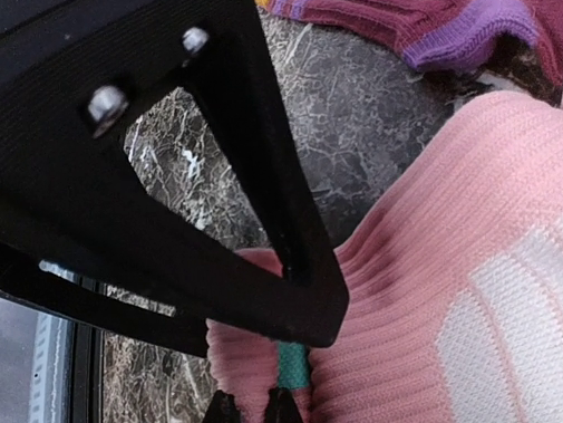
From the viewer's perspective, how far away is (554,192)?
66 millimetres

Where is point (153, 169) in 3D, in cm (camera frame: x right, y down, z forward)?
(-8.0, -2.6, 22.8)

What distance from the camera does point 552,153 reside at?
6.8cm

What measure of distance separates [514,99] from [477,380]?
0.065 metres

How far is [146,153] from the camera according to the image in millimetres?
246

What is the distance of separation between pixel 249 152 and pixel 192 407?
0.345 ft

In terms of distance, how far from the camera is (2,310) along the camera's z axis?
0.392m

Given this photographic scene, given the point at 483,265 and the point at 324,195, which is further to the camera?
the point at 324,195

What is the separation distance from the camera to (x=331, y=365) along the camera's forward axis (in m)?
0.094

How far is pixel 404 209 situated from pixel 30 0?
0.295 feet

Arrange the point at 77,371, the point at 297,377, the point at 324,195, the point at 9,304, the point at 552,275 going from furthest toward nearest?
the point at 9,304 → the point at 77,371 → the point at 324,195 → the point at 297,377 → the point at 552,275

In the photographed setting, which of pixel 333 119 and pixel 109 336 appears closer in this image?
pixel 333 119

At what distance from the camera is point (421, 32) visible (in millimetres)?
112

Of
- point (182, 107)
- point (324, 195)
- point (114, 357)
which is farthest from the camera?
point (182, 107)

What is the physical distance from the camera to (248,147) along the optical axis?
0.071 m

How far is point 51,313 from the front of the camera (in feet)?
0.298

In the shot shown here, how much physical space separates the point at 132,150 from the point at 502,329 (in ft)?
0.870

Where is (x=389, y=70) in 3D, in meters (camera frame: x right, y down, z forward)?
(0.040, -0.051, 0.130)

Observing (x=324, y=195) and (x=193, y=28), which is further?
(x=324, y=195)

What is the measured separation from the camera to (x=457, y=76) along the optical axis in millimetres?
110

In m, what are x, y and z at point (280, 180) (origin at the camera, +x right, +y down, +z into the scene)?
(0.000, -0.006, 0.071)

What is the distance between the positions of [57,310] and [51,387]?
7.01 inches

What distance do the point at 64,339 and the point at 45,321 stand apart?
0.053 metres
